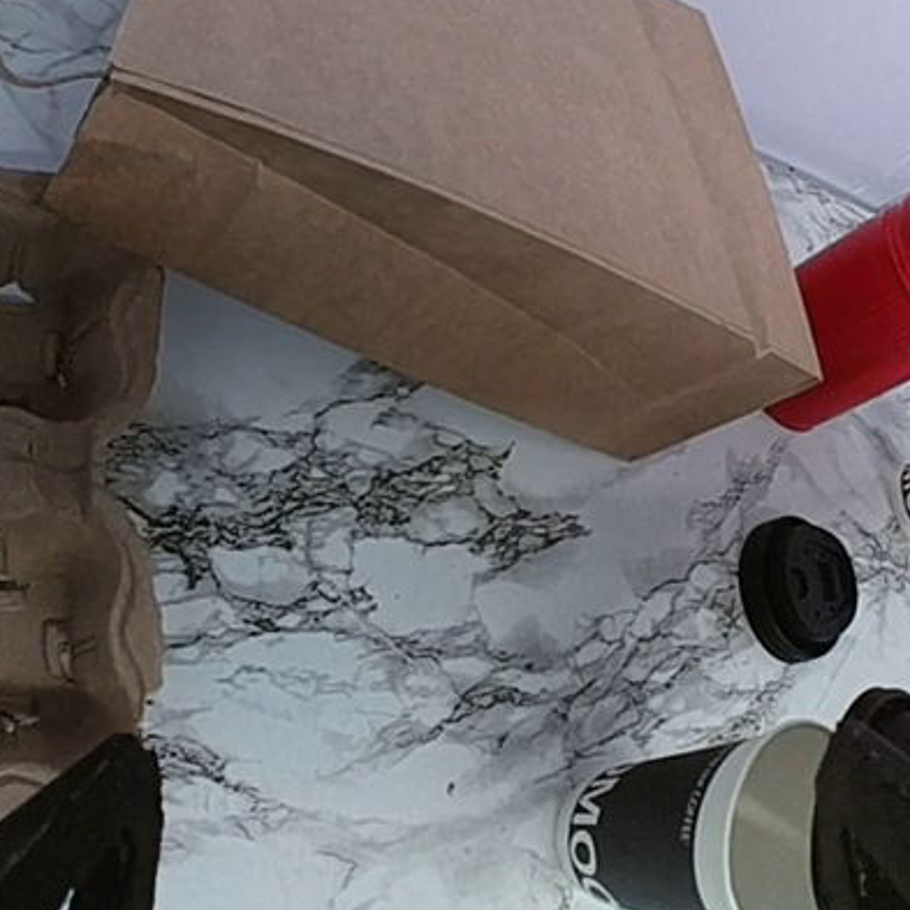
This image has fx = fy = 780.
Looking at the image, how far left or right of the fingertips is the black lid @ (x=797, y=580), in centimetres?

18.2 right

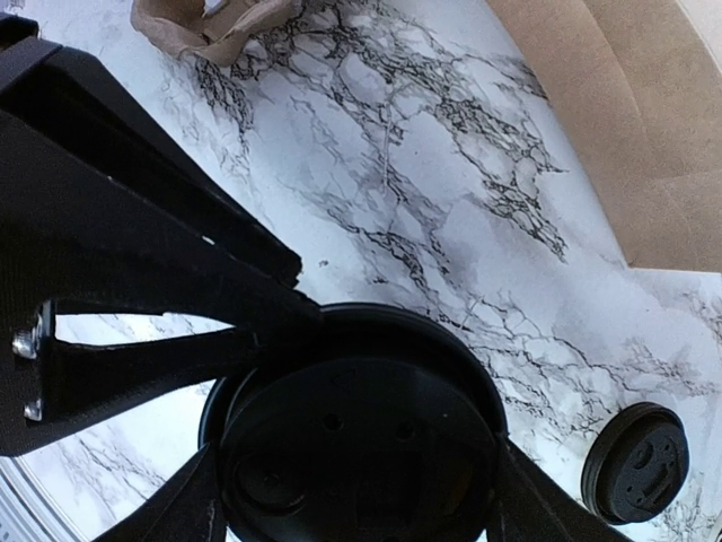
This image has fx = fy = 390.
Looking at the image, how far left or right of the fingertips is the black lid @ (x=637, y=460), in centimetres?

18.2 right

